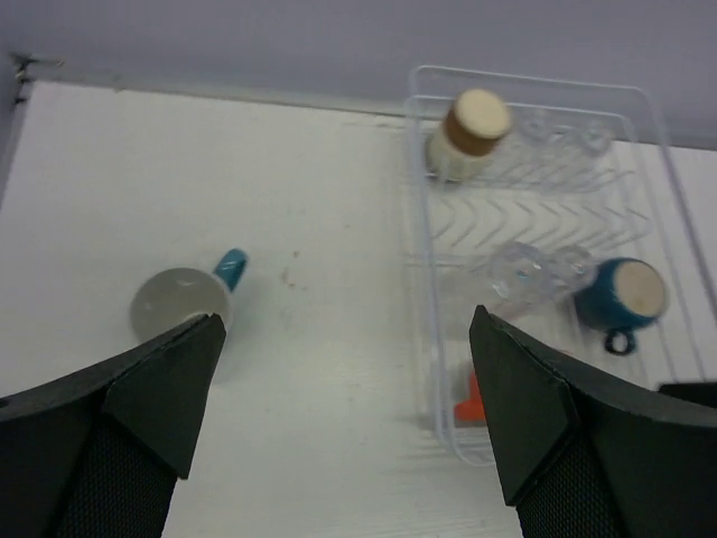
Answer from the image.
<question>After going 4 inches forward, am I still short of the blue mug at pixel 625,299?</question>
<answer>yes</answer>
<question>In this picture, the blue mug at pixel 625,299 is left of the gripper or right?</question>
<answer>right</answer>
